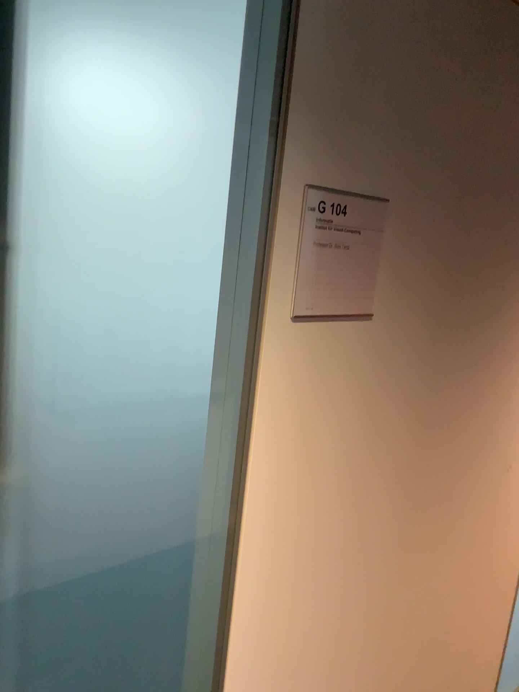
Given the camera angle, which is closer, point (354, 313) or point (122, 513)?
point (122, 513)

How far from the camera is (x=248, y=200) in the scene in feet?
2.94

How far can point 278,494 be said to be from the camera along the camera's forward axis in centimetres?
102

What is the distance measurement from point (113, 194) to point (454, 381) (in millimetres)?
915

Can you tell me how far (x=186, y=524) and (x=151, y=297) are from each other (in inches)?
16.5

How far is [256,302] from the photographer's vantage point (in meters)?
0.91

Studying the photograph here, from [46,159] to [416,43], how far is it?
2.26 ft

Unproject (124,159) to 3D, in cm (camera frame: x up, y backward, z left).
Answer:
(25, -82, 19)

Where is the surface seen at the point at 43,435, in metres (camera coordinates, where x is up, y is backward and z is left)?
(-0.14, -0.82, 0.31)

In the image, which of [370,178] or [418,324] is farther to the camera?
[418,324]

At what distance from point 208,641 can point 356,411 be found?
0.50 meters

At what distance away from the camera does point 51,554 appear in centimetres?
86

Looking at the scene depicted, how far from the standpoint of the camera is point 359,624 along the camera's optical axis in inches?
50.8

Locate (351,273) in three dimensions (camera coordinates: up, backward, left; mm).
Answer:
(117, -1026, -166)

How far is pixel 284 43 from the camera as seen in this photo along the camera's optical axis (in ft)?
2.76

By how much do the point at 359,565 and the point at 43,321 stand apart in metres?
0.86

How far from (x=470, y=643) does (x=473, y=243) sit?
1208 millimetres

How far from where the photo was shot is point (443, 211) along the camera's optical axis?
119cm

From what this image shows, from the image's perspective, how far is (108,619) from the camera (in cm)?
94

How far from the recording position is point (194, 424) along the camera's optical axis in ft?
3.30

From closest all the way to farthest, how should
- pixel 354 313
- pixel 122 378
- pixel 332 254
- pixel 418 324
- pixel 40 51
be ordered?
1. pixel 40 51
2. pixel 122 378
3. pixel 332 254
4. pixel 354 313
5. pixel 418 324

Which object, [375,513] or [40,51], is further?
[375,513]

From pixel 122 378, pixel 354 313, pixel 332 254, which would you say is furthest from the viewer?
pixel 354 313
